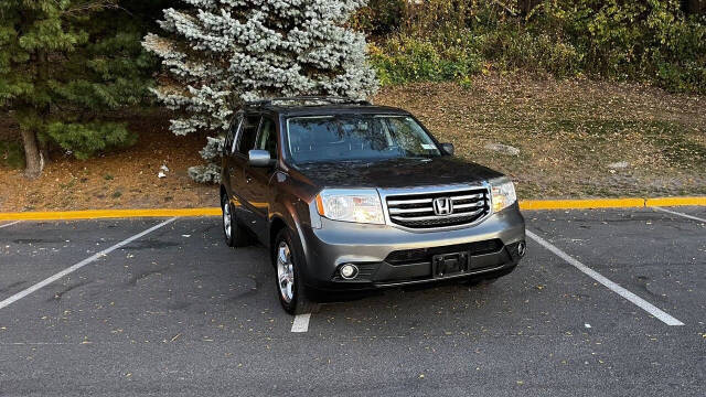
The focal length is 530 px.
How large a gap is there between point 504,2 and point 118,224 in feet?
52.8

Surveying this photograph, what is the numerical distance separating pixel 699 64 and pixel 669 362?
54.6 ft

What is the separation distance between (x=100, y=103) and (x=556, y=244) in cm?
843

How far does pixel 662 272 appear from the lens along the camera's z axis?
532 cm

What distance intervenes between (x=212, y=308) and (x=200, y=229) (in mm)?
3292

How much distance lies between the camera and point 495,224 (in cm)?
404

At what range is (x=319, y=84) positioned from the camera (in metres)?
9.40

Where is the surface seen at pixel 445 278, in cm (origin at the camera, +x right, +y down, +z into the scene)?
(67, 58, 385)

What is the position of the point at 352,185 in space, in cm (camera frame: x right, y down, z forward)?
(0, -9, 388)

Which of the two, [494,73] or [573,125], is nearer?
[573,125]

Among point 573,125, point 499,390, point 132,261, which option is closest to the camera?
point 499,390

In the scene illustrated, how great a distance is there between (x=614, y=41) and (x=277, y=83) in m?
13.5

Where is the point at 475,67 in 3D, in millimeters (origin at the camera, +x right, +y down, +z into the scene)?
(3886, -4130, 16828)

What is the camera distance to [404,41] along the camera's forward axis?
1731 cm

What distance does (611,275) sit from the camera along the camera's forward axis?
17.4 feet

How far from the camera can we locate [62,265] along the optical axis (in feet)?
20.0

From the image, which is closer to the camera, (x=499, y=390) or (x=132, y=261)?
(x=499, y=390)

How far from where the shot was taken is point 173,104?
9.41 metres

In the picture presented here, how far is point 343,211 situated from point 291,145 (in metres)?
1.21

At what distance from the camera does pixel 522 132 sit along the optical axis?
12602 mm

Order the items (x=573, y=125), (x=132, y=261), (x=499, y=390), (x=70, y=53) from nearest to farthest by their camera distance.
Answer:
(x=499, y=390)
(x=132, y=261)
(x=70, y=53)
(x=573, y=125)

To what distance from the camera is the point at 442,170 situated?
432 cm

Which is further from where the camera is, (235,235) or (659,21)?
(659,21)
